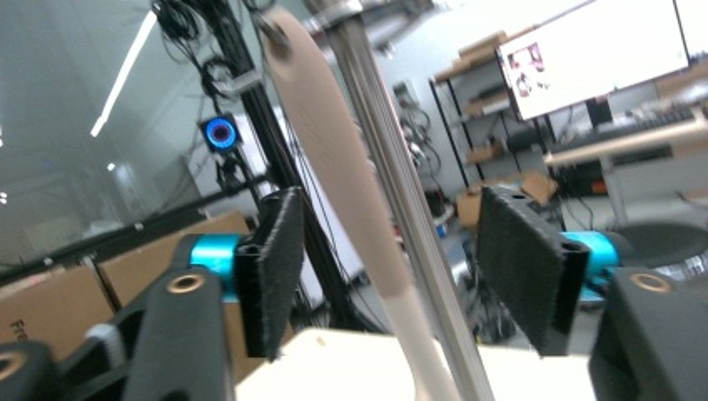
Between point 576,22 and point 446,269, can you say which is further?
point 576,22

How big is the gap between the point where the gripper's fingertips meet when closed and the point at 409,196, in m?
0.075

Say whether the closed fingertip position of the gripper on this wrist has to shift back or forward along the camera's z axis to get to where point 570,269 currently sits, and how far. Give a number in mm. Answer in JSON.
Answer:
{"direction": "back", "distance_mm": 43}

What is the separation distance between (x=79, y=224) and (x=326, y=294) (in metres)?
1.808

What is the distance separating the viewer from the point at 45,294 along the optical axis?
5.139 ft

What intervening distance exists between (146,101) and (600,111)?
2.868m

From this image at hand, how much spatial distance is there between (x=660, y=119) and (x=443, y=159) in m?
2.111

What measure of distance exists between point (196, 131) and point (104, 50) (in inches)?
31.44

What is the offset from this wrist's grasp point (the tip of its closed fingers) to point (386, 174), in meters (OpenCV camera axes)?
(0.008, -0.019, 0.072)

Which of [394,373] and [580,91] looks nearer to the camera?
[394,373]

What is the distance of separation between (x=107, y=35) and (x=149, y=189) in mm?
1146

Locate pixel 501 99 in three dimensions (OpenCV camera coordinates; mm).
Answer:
(1138, -774, 2790)

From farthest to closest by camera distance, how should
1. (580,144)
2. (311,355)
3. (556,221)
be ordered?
1. (556,221)
2. (580,144)
3. (311,355)

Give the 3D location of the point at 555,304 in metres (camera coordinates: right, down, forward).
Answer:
(0.040, 0.021, 0.072)

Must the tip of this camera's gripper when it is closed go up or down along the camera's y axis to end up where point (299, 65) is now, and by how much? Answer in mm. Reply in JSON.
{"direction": "up", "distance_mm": 58}

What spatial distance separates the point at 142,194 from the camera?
258.4 centimetres

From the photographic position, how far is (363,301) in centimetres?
230.7

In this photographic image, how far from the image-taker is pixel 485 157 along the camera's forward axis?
2.933 meters

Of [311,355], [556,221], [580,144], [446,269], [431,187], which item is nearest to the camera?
[446,269]

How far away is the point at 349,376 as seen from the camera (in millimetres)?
581

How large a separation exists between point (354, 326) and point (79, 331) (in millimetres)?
1233

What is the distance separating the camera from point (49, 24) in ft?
7.824

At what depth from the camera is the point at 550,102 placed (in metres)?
1.552

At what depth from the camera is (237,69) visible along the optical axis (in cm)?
140.4

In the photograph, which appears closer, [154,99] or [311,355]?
[311,355]

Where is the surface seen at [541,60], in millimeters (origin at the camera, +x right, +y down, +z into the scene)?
(789, -584, 1517)

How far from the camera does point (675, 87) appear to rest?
5.906 feet
